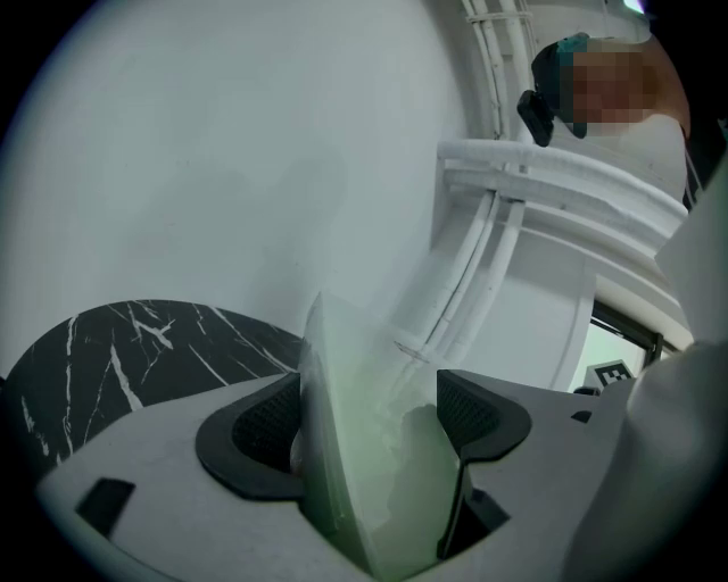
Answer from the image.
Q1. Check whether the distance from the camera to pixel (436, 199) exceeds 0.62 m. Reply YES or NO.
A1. YES

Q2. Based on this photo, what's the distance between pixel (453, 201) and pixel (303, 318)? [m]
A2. 1.406

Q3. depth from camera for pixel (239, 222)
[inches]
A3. 14.8

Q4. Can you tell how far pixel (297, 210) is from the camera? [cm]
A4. 48.2

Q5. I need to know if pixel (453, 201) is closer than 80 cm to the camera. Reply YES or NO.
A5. NO

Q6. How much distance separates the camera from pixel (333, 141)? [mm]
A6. 458

